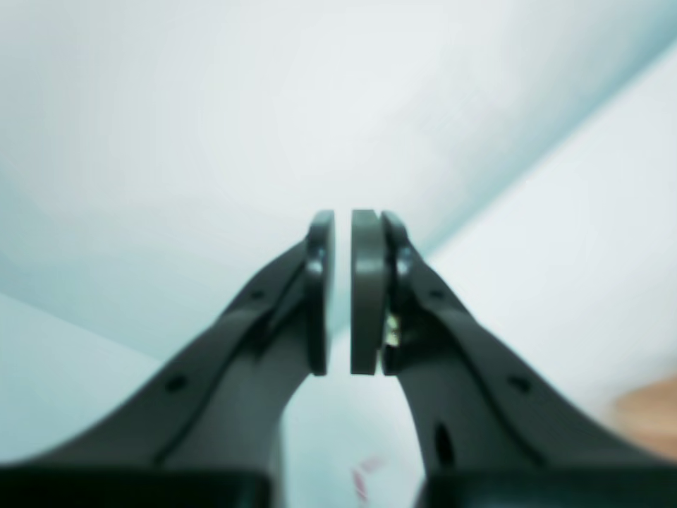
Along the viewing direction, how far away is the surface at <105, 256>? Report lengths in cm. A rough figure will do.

Roughly 57 cm from the viewpoint.

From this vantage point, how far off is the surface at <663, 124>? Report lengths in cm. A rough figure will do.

Its depth is about 43 cm.

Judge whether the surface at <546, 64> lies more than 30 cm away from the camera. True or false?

true

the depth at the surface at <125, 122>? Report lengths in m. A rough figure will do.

I'd say 0.48 m.

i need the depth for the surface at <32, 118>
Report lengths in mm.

Depth: 459 mm.

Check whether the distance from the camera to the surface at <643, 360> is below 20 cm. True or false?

false

